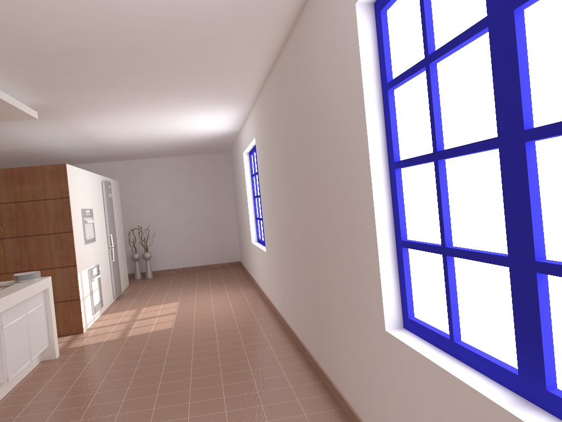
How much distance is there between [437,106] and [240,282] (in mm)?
6943

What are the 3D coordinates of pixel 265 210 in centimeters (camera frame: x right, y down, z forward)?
(-18, 0, 570)

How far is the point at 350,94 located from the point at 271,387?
2210 mm

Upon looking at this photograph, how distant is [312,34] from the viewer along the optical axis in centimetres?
287

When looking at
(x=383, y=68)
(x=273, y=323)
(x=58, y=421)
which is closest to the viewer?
(x=383, y=68)

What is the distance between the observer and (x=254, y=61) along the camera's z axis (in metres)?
4.06

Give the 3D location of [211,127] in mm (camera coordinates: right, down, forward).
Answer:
(-1024, -1224, 7120)

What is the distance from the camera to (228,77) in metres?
4.48

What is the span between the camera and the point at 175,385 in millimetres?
3715

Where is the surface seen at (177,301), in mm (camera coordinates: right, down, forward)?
(-1526, 1332, 7181)

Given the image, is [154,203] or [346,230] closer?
[346,230]

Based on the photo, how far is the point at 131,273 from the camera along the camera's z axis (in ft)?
34.0

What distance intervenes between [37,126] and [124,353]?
3.00 metres

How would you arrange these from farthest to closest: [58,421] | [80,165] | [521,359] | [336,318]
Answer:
[80,165]
[58,421]
[336,318]
[521,359]

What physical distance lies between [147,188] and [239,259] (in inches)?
98.2

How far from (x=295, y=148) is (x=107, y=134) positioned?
415 centimetres

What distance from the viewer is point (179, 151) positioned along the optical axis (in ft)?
31.9

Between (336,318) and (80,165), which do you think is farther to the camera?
(80,165)

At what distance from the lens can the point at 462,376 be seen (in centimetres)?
155

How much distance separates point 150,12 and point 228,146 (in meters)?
6.82

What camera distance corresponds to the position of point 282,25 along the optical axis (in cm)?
328

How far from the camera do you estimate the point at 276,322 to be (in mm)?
5366

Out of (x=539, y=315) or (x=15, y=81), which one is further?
(x=15, y=81)
